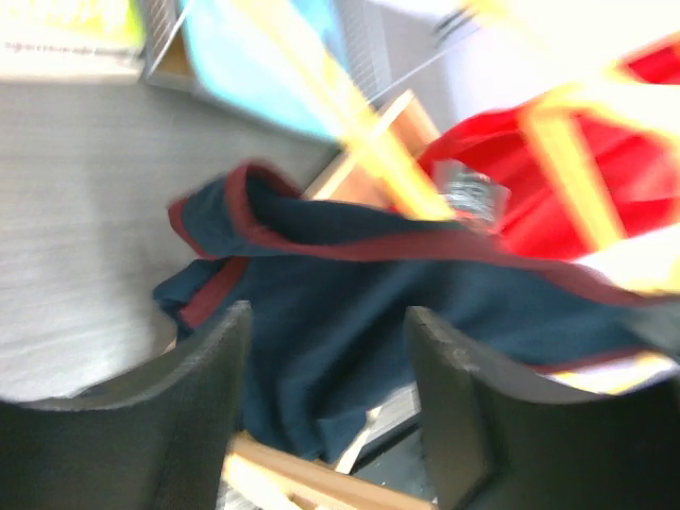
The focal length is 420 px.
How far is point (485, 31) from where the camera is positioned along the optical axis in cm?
85.7

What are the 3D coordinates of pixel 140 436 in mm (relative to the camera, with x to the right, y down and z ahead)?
(-30, 27, 62)

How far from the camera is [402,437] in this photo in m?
0.606

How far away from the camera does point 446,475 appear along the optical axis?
97 mm

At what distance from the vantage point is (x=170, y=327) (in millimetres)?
421

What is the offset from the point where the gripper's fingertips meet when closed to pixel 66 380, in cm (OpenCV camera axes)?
(-23.5, 8.9, 20.9)

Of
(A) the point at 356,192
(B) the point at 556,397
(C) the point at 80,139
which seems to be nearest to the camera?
(B) the point at 556,397

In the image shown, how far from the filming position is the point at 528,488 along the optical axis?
2.47 inches

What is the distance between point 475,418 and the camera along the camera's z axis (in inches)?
3.06

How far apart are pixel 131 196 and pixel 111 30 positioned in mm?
155

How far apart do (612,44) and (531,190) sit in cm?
49.6

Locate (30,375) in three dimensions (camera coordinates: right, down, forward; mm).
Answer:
(-259, 98, 343)

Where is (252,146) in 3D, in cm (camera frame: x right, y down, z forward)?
(-11.1, -13.9, 52.2)

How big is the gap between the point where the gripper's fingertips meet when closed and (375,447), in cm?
49.4

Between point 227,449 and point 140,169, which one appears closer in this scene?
point 227,449

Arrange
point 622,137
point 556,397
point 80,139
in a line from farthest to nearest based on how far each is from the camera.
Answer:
point 80,139, point 622,137, point 556,397

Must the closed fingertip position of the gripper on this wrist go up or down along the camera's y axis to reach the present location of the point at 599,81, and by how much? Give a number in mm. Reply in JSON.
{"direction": "up", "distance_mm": 88}

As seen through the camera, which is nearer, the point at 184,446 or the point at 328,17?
the point at 184,446

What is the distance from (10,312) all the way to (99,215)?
111 mm

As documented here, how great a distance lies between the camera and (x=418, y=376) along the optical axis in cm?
12.7

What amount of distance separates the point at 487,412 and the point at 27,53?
1.520 ft

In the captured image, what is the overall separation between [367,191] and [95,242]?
1.237 feet

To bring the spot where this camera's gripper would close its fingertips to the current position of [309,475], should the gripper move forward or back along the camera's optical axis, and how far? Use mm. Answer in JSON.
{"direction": "forward", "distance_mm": 150}

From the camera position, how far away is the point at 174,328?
424 mm

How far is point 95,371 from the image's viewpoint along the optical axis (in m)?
0.372

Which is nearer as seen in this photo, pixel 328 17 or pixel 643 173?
pixel 643 173

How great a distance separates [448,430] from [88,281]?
386 millimetres
